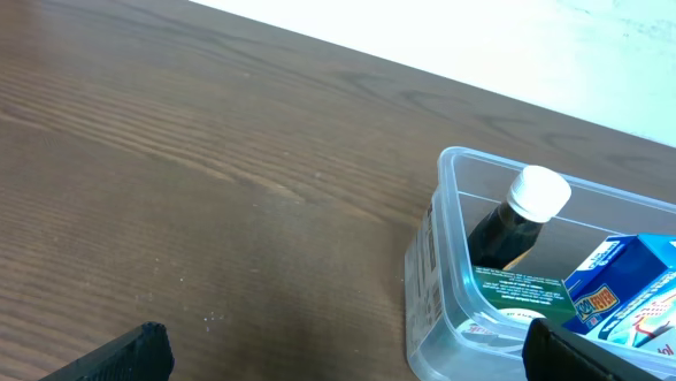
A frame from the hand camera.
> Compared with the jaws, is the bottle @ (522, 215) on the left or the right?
right
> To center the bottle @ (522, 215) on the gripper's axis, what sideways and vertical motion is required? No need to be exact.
0.11m to the right, 0.03m down
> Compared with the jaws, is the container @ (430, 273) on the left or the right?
right
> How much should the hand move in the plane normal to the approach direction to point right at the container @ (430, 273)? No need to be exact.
0.06m to the right, 0.06m down
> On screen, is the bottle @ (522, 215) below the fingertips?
no
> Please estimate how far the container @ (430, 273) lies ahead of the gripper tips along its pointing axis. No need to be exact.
0.12m
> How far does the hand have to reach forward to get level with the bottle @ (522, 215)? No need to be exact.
0.12m
